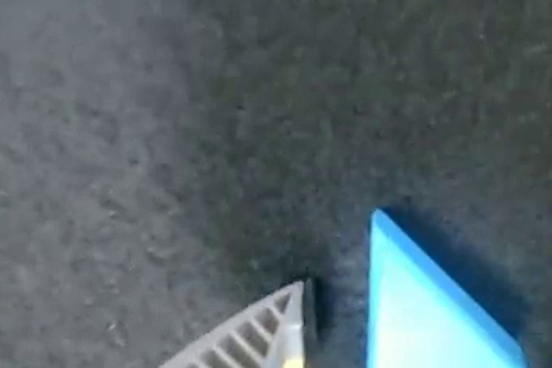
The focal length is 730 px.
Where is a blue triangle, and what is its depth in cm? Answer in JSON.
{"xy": [420, 359], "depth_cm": 11.1}
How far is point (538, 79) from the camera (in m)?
0.10
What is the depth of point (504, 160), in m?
0.10
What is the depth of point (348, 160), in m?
0.10
